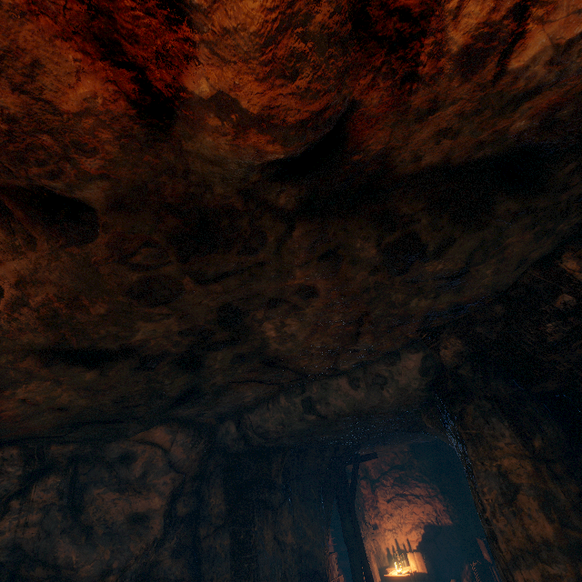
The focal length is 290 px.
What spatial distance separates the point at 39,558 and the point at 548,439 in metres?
8.68

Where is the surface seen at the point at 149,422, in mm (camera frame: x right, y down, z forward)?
(-2843, 2642, 5852)

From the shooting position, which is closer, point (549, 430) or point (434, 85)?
point (434, 85)

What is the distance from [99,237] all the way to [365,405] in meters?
5.68

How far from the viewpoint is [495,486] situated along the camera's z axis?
13.9ft

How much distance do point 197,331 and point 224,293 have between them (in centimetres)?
98

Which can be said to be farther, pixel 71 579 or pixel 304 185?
pixel 71 579

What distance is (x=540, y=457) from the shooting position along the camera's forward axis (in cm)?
418

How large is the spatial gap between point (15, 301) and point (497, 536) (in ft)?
21.4

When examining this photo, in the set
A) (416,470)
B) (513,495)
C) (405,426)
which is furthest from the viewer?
(416,470)

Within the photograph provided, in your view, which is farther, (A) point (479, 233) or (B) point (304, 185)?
(A) point (479, 233)

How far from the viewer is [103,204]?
6.40 feet

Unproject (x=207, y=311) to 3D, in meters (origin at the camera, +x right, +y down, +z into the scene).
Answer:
(-1.02, 0.25, 3.57)

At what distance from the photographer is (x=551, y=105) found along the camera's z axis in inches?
75.8

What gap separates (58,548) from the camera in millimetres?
5152

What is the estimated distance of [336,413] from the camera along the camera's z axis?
6.39 meters

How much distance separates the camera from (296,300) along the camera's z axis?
3879 millimetres

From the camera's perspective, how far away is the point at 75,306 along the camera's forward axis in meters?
2.75

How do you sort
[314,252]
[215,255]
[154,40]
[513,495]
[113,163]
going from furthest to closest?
1. [513,495]
2. [314,252]
3. [215,255]
4. [113,163]
5. [154,40]

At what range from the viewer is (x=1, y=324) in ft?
8.75

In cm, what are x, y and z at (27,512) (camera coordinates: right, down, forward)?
(-476, 400, 526)

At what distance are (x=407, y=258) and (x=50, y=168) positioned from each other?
130 inches

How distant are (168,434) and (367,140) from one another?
6.92m
